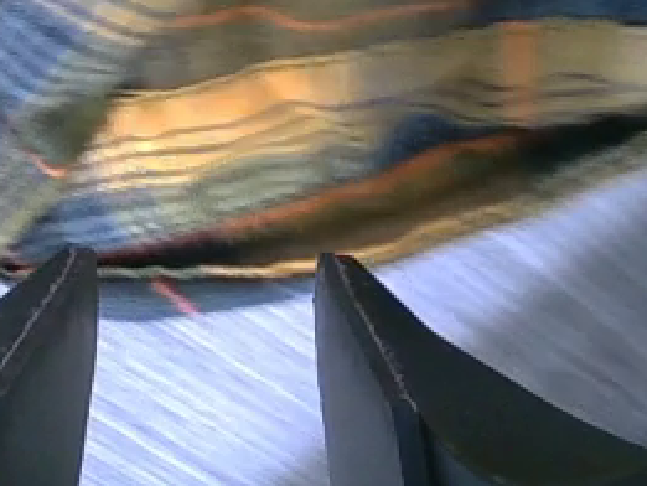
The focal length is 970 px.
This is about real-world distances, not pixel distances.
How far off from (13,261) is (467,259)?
92mm

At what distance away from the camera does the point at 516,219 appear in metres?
0.191

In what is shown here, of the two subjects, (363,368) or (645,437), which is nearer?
(363,368)

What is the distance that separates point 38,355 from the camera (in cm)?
9.9

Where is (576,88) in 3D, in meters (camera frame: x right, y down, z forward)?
(0.042, -0.026, 0.165)

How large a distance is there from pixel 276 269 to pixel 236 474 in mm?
76

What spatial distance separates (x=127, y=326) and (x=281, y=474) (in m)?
0.060

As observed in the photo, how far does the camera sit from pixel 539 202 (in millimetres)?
186

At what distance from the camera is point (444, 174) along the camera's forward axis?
18.4 centimetres

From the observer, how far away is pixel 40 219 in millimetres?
185

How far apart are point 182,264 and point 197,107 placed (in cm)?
3.9

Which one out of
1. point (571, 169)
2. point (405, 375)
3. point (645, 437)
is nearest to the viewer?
point (405, 375)

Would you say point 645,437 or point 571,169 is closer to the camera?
point 571,169

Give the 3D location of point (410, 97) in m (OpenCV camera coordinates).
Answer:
(0.015, -0.025, 0.170)

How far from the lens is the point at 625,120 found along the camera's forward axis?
0.172 metres

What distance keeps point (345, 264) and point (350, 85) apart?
4.3 centimetres

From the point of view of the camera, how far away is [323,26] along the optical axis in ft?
0.537

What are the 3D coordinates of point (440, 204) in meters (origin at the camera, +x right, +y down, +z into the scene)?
(0.022, -0.008, 0.187)

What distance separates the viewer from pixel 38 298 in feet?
0.383

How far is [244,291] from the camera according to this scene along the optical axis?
206 mm

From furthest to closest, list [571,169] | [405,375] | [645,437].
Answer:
[645,437] > [571,169] > [405,375]

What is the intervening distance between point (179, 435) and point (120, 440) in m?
0.016
